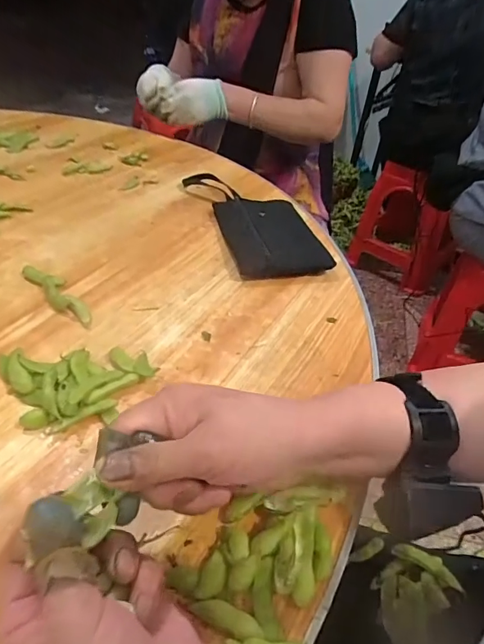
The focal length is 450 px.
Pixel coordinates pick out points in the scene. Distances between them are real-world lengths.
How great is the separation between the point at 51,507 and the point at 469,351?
1511 millimetres

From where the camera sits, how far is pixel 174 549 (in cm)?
28.3

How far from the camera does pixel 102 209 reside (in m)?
0.60

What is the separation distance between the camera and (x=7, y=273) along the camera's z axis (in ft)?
1.60

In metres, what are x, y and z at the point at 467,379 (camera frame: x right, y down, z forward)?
(0.170, 0.044, 0.334)

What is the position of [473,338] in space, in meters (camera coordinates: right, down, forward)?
(0.822, 0.059, 1.587)

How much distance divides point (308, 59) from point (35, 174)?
0.57 m

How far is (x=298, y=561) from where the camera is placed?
0.26 meters

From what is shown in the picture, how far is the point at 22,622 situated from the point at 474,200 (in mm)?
1183

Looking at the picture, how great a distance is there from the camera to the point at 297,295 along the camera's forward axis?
1.636 feet

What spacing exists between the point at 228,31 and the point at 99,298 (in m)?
0.74

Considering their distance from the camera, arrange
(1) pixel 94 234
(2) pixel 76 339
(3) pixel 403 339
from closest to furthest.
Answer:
(2) pixel 76 339 → (1) pixel 94 234 → (3) pixel 403 339

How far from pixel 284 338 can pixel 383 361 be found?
3.562 feet

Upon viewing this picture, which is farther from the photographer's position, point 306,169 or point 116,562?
point 306,169

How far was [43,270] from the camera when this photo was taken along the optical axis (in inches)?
19.74

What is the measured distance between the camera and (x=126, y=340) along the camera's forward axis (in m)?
0.42

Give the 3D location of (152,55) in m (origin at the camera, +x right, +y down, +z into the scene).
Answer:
(-0.344, -1.031, 1.783)

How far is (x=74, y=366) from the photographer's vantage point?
371 millimetres

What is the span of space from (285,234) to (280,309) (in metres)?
0.14

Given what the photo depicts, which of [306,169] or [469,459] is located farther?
[306,169]

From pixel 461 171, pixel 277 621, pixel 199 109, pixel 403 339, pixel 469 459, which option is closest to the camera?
pixel 277 621

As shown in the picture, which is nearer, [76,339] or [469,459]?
[469,459]

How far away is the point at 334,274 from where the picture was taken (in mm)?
535
